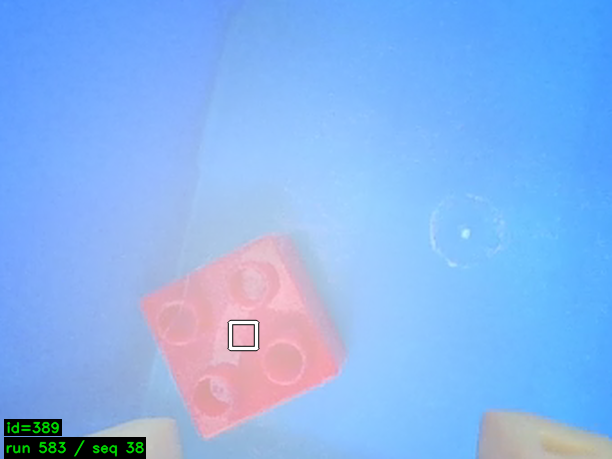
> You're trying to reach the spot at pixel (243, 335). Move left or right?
left
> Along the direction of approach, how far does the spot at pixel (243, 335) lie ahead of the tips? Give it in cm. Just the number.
4.7
